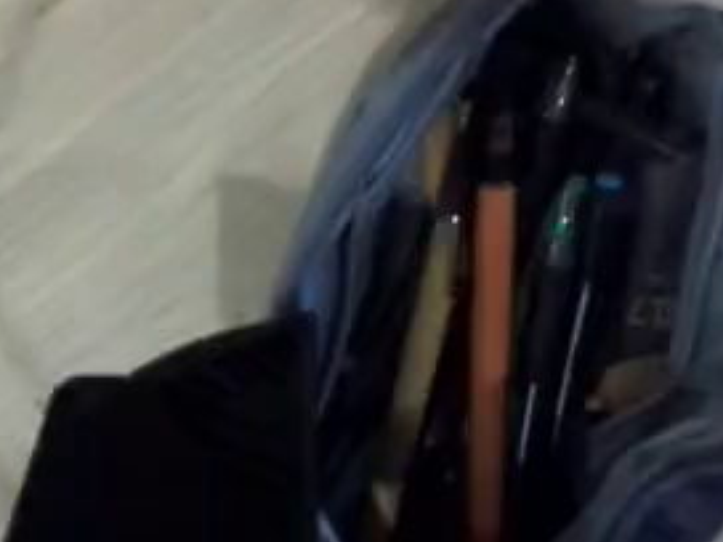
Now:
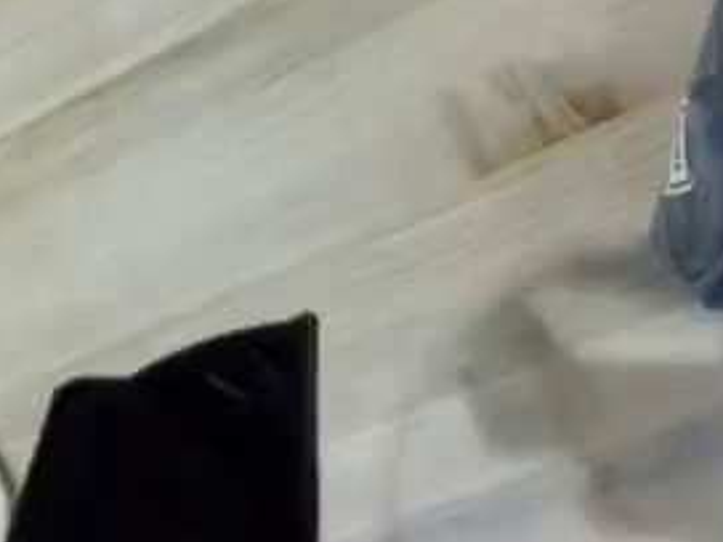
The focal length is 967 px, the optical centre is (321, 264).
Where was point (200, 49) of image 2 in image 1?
out of view
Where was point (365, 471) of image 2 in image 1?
out of view
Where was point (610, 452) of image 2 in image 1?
out of view
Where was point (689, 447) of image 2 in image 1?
out of view
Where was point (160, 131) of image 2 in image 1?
out of view
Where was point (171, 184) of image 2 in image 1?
out of view
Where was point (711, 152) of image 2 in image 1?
out of view
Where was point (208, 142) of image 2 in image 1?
out of view
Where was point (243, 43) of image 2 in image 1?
out of view
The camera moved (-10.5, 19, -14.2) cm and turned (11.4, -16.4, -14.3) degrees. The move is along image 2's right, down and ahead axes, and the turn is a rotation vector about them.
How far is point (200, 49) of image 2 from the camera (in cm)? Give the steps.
Same point in image 1: out of view, so can't triangulate
Estimated depth ≈ 51.9 cm
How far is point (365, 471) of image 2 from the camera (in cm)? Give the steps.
Same point in image 1: out of view, so can't triangulate
Estimated depth ≈ 47.4 cm
